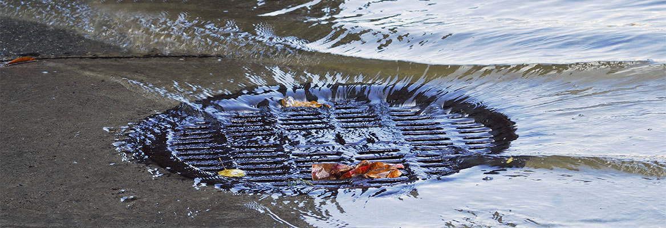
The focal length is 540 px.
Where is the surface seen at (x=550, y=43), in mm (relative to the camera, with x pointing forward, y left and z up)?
(3766, -1520, 496)

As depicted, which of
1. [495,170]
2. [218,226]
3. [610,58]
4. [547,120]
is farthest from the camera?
[610,58]

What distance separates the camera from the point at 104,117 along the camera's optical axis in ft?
9.38

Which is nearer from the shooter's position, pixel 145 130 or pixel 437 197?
pixel 437 197

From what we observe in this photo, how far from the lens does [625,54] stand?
3389 millimetres

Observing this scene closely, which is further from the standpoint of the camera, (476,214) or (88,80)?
(88,80)

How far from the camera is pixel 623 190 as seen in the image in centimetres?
200

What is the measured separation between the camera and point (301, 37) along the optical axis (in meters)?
4.30

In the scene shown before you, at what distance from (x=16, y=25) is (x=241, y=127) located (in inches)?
115

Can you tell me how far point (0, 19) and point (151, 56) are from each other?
5.98 feet

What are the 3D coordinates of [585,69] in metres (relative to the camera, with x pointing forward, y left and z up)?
(3.22, -1.51, 0.27)

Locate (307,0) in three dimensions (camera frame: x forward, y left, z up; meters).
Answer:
(5.07, 0.24, 1.07)

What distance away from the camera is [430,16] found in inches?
178

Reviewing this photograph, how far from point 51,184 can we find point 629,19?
162 inches

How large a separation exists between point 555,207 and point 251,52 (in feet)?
8.89

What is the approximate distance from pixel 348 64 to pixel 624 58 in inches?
68.8

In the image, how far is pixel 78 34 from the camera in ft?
14.5

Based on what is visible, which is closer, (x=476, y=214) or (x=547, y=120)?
(x=476, y=214)

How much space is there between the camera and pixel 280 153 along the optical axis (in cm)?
256

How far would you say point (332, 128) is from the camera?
2861mm

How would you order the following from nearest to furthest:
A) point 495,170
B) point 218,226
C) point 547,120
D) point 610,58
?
point 218,226 → point 495,170 → point 547,120 → point 610,58

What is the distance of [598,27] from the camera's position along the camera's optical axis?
158 inches

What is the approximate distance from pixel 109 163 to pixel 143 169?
0.55 ft
